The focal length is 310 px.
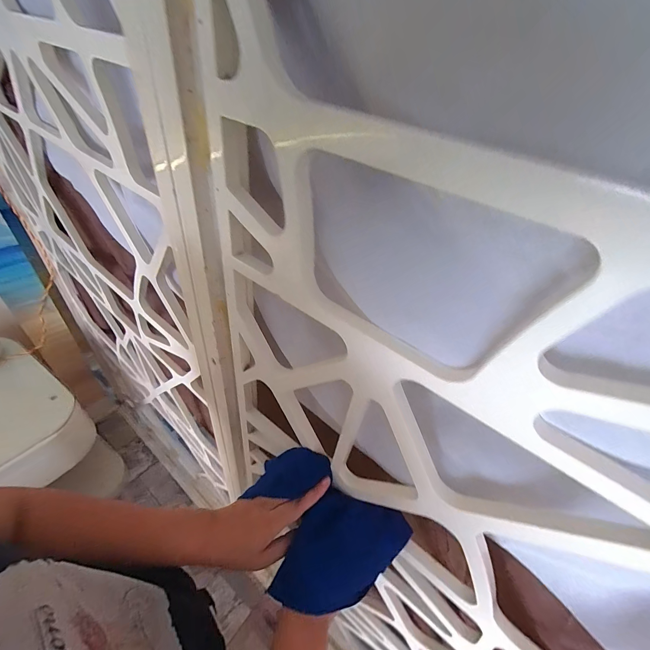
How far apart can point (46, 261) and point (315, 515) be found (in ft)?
3.35

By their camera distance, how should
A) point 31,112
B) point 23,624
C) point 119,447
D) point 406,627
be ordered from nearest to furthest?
point 23,624, point 31,112, point 406,627, point 119,447

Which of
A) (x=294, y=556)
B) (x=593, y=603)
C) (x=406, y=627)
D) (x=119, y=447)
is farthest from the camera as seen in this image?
(x=119, y=447)

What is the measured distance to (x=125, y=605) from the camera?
0.894ft

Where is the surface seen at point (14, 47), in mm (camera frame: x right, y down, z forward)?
(-365, -326, 359)

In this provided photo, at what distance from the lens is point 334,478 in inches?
15.34

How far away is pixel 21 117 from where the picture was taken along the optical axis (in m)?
0.46

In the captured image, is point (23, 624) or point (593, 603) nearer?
point (23, 624)

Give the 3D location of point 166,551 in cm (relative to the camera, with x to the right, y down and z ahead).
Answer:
(-17.8, 25.4, 34.6)

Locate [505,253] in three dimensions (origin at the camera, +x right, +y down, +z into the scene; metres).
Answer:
(0.116, -0.046, 0.199)

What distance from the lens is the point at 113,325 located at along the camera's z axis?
78.6 centimetres

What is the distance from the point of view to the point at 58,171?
1.761ft

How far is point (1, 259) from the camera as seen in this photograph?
2.642 feet

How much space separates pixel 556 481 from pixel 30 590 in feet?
1.25

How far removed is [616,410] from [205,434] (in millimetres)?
899

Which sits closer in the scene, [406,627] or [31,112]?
[31,112]

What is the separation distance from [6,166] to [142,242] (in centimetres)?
49.8

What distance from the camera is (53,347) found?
1.14 m

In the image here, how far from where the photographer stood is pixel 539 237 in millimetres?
187

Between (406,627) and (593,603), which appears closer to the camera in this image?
(593,603)

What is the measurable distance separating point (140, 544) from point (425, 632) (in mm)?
431

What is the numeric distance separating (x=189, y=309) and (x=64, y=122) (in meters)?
0.29

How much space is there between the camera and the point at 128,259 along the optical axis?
2.015 ft
